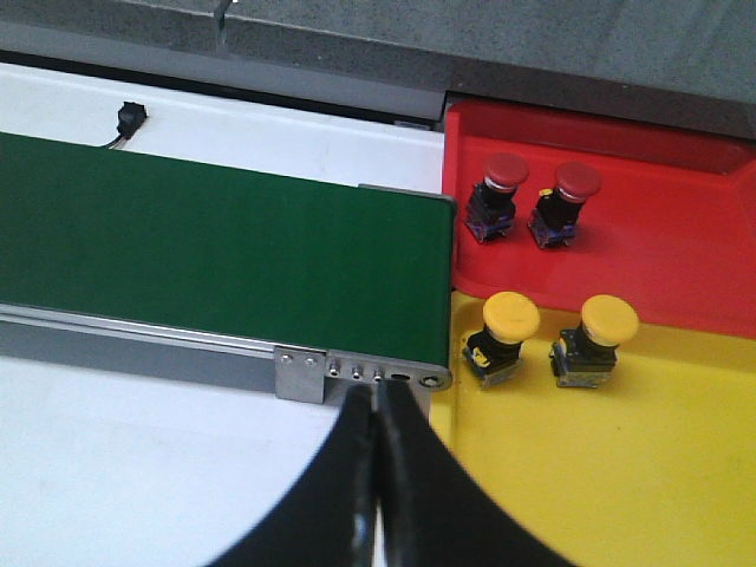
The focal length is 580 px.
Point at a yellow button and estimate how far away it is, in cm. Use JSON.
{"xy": [510, 313], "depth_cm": 38.3}
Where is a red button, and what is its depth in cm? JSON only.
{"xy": [579, 182], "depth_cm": 46.8}
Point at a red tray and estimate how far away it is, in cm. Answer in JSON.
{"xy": [665, 241], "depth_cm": 54.2}
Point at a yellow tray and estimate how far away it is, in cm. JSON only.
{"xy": [631, 471], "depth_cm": 40.1}
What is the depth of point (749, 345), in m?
0.45
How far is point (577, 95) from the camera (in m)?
0.56
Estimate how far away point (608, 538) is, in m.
0.37
